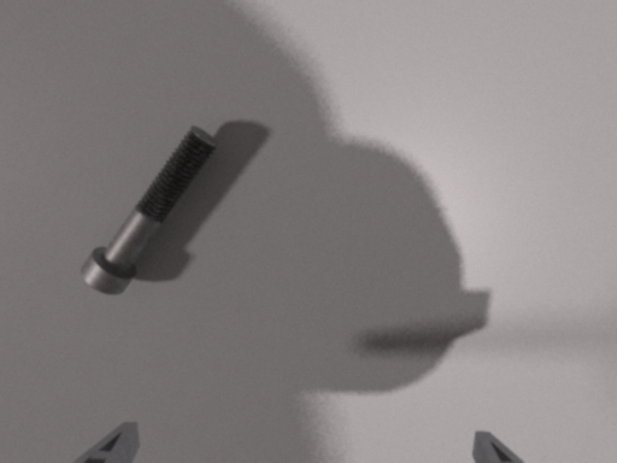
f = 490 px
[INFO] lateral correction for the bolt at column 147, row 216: Left.
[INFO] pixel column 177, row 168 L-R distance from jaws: Left 1.2 inches.
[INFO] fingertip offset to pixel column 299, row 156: Left 0.1 inches; up 2.2 inches; forward 1.4 inches.
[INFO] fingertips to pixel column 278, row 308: Left 0.3 inches; up 0.6 inches; forward 1.4 inches.
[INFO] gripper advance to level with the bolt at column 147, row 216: 1.1 inches.
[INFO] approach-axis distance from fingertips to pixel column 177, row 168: 1.1 inches.
